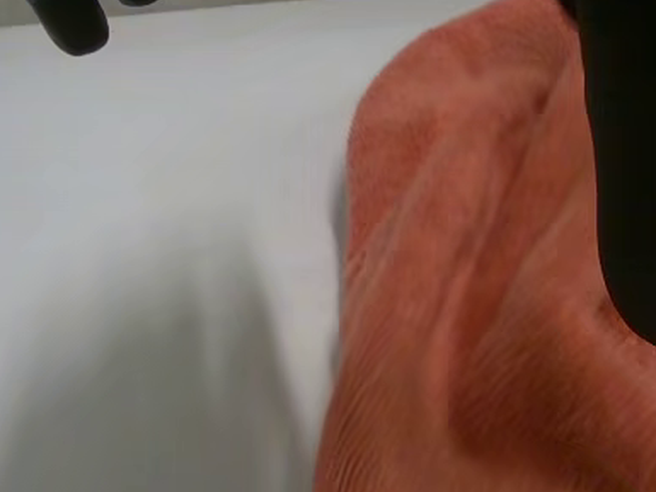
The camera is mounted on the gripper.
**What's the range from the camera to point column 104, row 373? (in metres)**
Somewhere near 0.245 metres.

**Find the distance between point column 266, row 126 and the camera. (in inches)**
Maybe 16.9 inches.

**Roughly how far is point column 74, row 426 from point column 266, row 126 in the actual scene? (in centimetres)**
Estimated: 24.8 centimetres.

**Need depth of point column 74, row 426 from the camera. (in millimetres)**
It's 226 millimetres away.

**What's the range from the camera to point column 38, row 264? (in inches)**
The depth is 11.8 inches.

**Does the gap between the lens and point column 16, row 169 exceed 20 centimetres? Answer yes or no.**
yes

